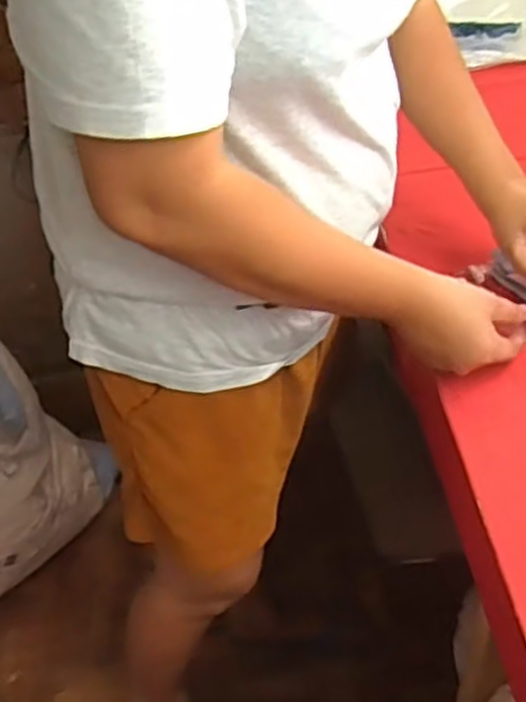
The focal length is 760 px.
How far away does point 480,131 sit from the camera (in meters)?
0.824

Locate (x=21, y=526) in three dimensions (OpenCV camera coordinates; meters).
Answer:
(-0.474, 0.347, 1.473)

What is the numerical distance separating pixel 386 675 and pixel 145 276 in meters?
1.002

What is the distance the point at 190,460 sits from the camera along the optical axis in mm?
808

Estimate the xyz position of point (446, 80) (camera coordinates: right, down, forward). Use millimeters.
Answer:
(201, -293, 847)

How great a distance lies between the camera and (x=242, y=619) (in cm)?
141.4

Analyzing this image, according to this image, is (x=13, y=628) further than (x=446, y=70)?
Yes

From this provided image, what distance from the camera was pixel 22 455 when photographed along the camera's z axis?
4.825 ft

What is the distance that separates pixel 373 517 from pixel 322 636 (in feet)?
0.911

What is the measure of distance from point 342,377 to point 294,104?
3.415 ft

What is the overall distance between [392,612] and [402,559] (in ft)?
0.387

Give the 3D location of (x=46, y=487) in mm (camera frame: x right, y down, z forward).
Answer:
(-437, 278, 1523)

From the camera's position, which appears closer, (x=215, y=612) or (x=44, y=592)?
(x=215, y=612)

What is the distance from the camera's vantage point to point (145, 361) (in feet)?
2.439

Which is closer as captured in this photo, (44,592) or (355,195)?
(355,195)

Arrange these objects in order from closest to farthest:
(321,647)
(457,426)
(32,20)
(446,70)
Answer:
(32,20), (457,426), (446,70), (321,647)

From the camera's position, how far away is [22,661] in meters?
1.480

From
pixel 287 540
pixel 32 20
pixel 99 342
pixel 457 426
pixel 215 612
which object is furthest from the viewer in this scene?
pixel 287 540

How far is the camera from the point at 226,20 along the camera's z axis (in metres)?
0.536

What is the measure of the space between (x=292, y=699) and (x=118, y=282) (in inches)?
37.41

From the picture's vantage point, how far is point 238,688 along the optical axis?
4.351 feet

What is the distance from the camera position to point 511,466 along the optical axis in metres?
0.641

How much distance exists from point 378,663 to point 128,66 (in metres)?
1.213
